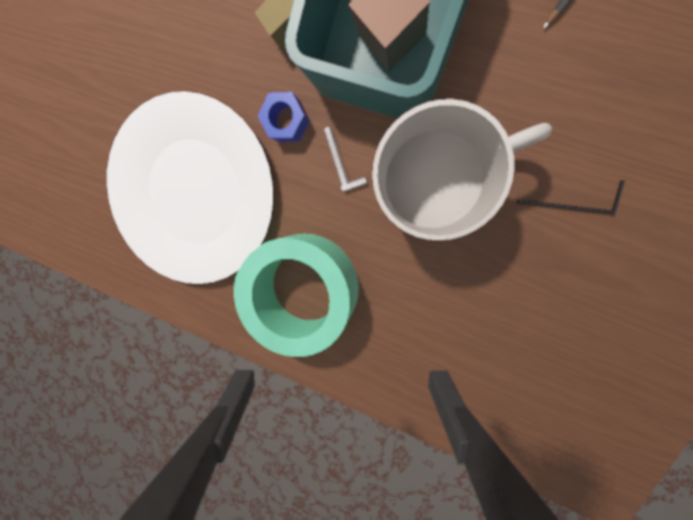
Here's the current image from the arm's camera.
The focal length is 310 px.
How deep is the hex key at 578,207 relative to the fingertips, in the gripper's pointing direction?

15.1 cm.

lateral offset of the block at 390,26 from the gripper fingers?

Right 3.6 cm.

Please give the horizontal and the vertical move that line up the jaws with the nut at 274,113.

Left 6.5 cm / up 13.9 cm.

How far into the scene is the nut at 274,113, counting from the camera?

29.8 cm.

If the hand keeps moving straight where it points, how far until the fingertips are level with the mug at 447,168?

17.7 cm.

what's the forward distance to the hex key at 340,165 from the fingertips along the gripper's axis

19.5 cm.

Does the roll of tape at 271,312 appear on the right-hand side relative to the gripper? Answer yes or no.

No.

